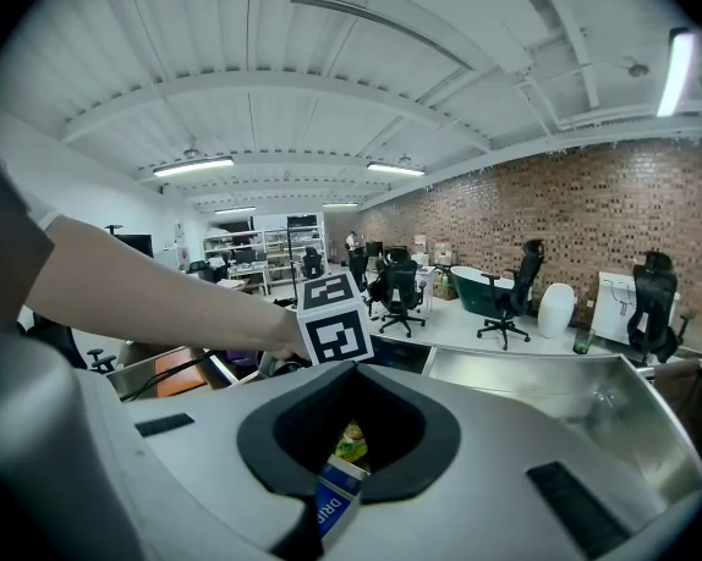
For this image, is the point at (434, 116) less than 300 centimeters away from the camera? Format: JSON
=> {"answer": true}
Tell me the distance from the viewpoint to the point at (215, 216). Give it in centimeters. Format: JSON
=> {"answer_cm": 411}
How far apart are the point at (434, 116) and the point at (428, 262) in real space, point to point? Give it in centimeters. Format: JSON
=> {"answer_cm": 278}
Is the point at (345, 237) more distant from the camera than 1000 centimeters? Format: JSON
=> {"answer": false}
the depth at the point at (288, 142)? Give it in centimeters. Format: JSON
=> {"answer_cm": 237}
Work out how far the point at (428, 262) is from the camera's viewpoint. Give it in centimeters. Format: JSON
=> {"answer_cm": 383}
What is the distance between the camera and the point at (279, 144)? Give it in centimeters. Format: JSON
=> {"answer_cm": 239}
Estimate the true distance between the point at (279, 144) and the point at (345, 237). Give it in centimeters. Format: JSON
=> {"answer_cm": 291}
